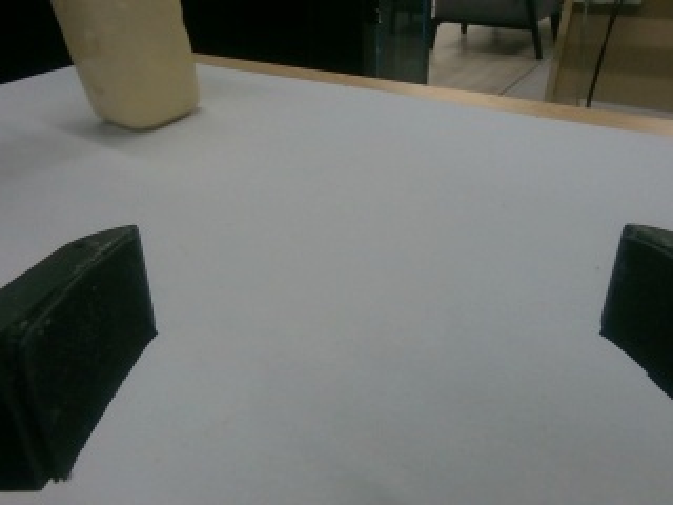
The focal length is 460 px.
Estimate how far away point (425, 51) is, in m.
2.063
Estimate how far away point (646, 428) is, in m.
0.158
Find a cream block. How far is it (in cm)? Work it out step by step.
Pixel: (133, 57)
Edge pixels: (77, 71), (187, 42)
Size in the image = sqrt((187 - 77)^2 + (71 - 42)^2) = 114 px
Real size ≈ 10.0 cm
Distance from the camera = focal length * real size / size in the image = 460 * 10.0 / 114 = 40.4 cm
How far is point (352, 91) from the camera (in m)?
0.484
